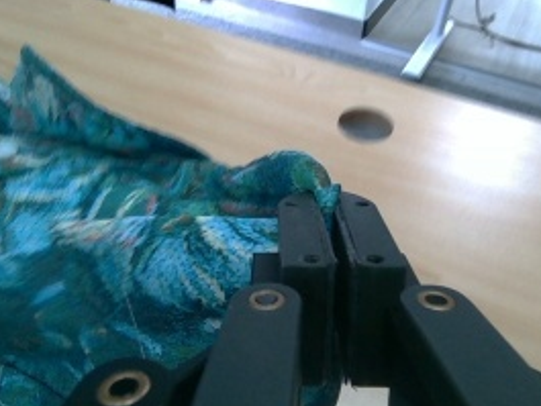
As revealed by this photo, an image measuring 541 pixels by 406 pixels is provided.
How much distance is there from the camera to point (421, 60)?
1.618 metres

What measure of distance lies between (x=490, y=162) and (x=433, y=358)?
0.354m

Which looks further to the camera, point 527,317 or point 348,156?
point 348,156

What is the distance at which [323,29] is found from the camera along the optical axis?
1.821 m

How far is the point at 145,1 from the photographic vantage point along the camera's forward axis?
1.534 meters

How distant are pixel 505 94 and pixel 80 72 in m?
1.522

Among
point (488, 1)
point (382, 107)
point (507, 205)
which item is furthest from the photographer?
point (488, 1)

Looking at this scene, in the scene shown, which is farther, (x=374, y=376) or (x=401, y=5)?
(x=401, y=5)

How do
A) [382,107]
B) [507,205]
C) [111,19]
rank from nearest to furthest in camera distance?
1. [507,205]
2. [382,107]
3. [111,19]

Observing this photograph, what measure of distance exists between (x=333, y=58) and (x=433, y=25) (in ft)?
1.407

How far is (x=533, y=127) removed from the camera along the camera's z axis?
1.316 ft

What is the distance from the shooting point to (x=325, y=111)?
1.355 feet

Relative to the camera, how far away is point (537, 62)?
1691mm

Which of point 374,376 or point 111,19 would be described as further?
point 111,19

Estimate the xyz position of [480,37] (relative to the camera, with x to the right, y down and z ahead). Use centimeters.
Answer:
(88.0, -69.1, 181.7)

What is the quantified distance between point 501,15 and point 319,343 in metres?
2.321

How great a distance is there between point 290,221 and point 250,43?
0.441 m

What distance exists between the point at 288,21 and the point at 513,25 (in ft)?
3.233

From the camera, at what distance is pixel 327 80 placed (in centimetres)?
44.9

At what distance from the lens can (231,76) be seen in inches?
17.72

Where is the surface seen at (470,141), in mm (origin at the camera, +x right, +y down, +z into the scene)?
(177, -54, 385)

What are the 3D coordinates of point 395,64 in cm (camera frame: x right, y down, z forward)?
(47.6, -53.0, 167.6)

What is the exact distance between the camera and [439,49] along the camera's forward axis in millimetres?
1750
